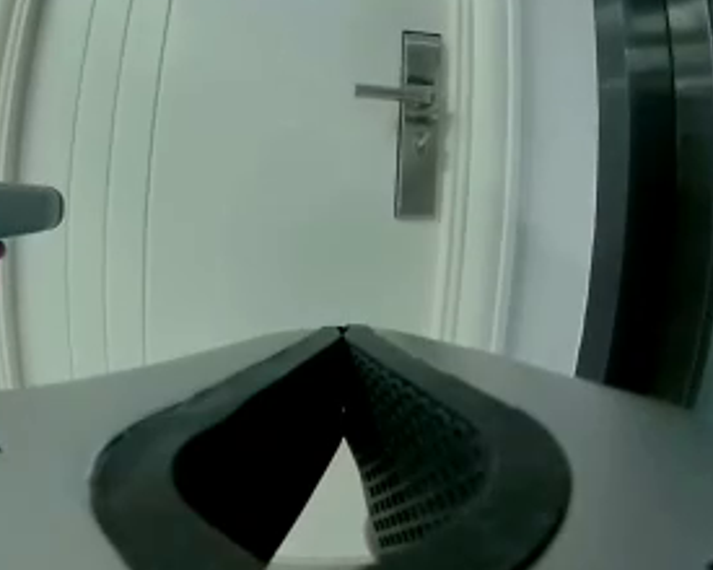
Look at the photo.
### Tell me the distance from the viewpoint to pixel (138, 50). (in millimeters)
538 mm

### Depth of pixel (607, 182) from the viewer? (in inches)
24.9 in

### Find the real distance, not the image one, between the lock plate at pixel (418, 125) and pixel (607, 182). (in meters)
0.370 m

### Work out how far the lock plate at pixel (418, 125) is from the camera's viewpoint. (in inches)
24.4 in

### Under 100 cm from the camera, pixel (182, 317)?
Yes

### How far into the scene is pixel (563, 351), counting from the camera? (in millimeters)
749 mm

